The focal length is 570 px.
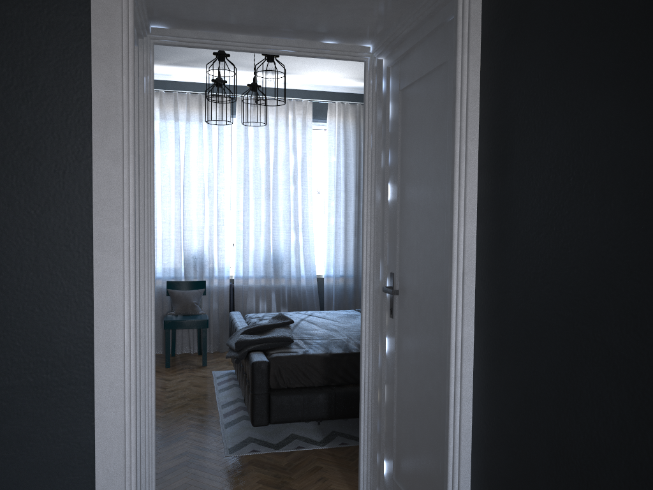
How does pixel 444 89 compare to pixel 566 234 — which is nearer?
pixel 566 234

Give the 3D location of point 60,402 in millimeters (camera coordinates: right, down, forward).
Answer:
(-735, 411, 1561)

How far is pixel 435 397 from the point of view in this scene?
7.09 feet

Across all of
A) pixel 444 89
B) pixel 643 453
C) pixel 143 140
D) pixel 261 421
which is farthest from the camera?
pixel 261 421

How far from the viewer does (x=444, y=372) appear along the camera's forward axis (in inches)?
81.2

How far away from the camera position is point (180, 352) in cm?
604

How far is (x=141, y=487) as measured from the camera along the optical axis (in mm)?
2502

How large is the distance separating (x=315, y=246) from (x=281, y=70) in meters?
2.07

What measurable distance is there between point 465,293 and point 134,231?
1020 mm

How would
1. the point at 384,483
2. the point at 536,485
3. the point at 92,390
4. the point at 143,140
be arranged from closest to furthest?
the point at 536,485 < the point at 92,390 < the point at 143,140 < the point at 384,483

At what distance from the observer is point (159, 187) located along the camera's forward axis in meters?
5.96

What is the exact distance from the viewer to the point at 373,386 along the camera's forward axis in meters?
2.73

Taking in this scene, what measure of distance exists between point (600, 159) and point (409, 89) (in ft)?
4.26

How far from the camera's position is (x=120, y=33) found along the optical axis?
1.52 m

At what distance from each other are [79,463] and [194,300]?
4.27 meters

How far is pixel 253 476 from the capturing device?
3118mm

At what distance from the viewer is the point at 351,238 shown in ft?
21.2

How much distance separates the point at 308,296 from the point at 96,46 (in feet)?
16.2

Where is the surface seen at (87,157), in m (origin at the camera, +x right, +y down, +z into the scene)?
(-0.65, -0.26, 1.55)

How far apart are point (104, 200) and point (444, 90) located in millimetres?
1261

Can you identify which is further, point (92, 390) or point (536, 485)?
point (92, 390)

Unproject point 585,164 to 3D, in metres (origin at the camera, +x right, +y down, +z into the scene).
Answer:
(0.59, -0.21, 1.30)

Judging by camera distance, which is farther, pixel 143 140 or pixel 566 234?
pixel 143 140
